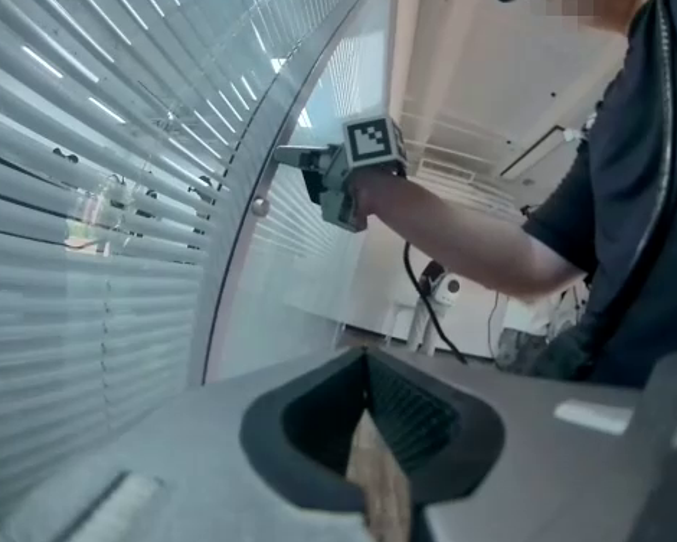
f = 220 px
Question: Which is the closer of the two, the point at [476, 129] or the point at [514, 186]?
Answer: the point at [476, 129]

Question: Camera-to-point at [167, 368] range? A rough figure will do. Spell it out.
Answer: twenty-six centimetres

Question: Straight-line distance, the point at [406, 297] to the point at [476, 129]? A rough figure will do. Spell it out.
Answer: two hundred seventy-two centimetres

Question: Taking 40 centimetres as the threshold, is the point at [190, 166] beyond it from the camera? (yes/no)
Answer: no

Question: The point at [406, 297] vs the point at [278, 56]: is the first one nearer the camera? (yes/no)
Answer: no

